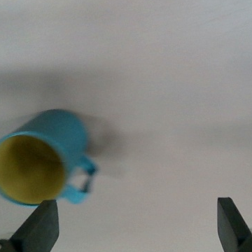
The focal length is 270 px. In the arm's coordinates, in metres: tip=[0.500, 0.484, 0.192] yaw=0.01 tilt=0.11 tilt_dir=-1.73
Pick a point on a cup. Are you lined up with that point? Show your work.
Cup: pixel (35, 156)
Where the gripper would land: (148, 118)
Error right in the picture ≈ -0.143 m
Error up in the picture ≈ -0.043 m
Picture right, in the arm's axes = (cos(yaw), sin(yaw)) = (cos(0.01), sin(0.01)) = (1.000, 0.010)
Picture up, in the arm's axes = (-sin(yaw), cos(yaw)) = (-0.010, 1.000)
Move = error right · picture right + error up · picture up = -0.143 · (1.000, 0.010) + (-0.043) · (-0.010, 1.000) = (-0.143, -0.044) m
New position = tip + move = (0.500, 0.484) + (-0.143, -0.044) = (0.357, 0.440) m
Length of the move = √((-0.143)² + (-0.044)²) = 0.150 m
Lined up (within 0.02 m)? 0.150 ≥ 0.02, so no
